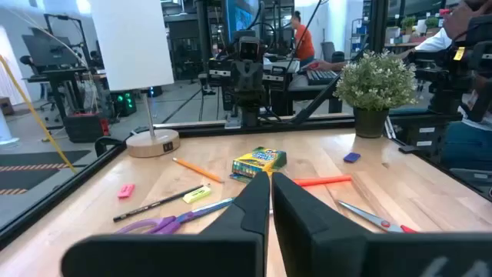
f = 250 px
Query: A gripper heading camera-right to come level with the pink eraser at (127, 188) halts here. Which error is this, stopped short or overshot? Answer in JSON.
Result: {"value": "overshot"}
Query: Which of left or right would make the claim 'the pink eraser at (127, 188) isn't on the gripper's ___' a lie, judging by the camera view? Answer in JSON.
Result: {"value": "left"}
